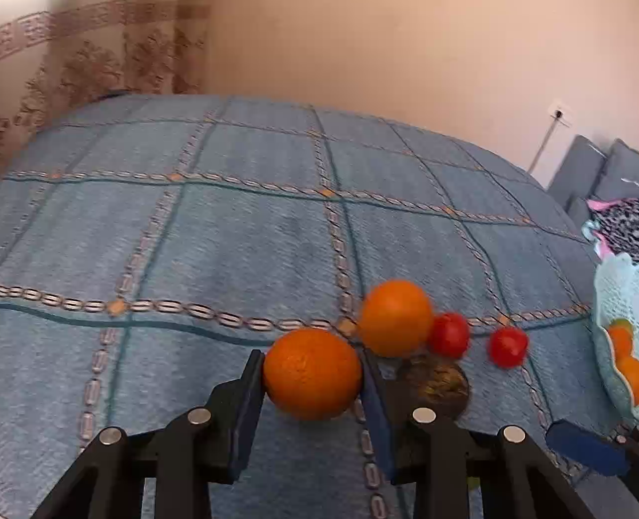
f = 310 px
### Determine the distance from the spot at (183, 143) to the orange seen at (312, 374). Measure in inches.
Around 9.9 inches

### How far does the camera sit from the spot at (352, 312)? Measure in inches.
Around 6.5 inches

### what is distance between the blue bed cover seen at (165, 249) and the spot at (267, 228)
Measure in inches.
Around 2.6 inches

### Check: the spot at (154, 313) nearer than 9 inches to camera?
Yes

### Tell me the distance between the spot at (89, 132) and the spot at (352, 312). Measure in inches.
Around 13.0 inches

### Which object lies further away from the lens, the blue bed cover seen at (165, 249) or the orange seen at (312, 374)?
The blue bed cover

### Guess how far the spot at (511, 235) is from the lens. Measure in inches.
Around 10.6 inches

